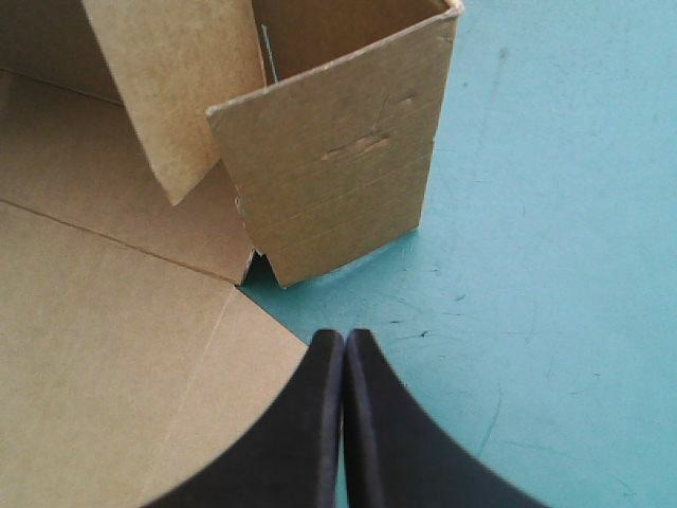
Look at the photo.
<question>Estimate depth: the spot at (629, 20). Report lengths in inches. Roughly is fine. Return JSON.</question>
<answer>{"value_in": 15}</answer>
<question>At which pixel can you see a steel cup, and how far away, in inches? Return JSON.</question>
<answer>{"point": null, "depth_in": null}</answer>
<question>Work out how far the spot at (395, 145) is from the camera's viewpoint. Report lengths in inches. Roughly is fine. Return JSON.</question>
<answer>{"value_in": 9}</answer>
<question>What's the range from the camera to the flat lid at pixel (106, 350)? Report lengths in inches. Roughly is fine. Return JSON.</question>
<answer>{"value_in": 13}</answer>
